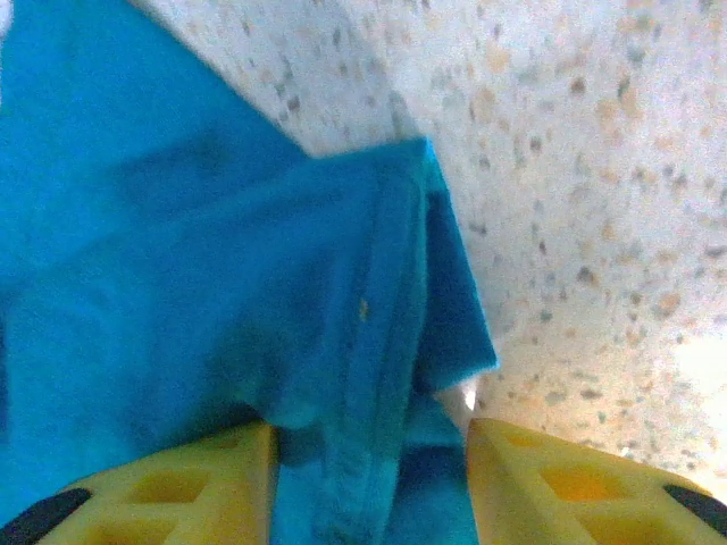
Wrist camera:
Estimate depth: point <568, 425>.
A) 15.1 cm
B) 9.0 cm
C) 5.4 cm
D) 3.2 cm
B
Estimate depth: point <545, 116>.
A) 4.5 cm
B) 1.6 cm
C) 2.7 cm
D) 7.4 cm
D
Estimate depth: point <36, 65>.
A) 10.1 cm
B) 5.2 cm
A
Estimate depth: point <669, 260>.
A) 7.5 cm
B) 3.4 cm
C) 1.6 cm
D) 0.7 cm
A
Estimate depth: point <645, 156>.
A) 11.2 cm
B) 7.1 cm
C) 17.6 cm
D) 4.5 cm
B
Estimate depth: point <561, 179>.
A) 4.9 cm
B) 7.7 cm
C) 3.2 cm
B
